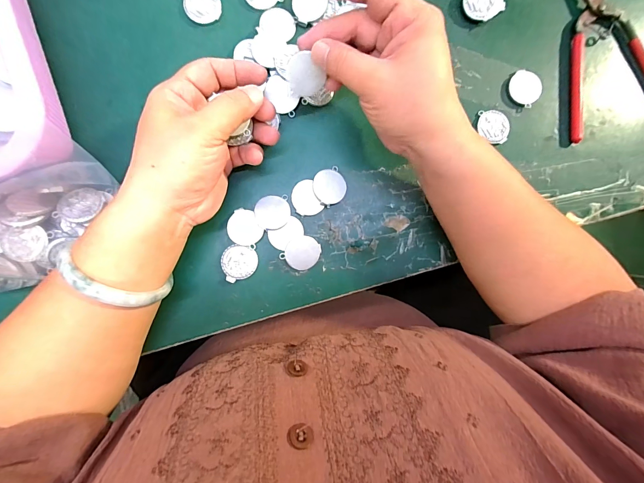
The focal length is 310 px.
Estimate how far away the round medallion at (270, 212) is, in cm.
25.9
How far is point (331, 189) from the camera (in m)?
0.263
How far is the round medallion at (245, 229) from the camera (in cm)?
25.8
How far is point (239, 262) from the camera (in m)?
0.257
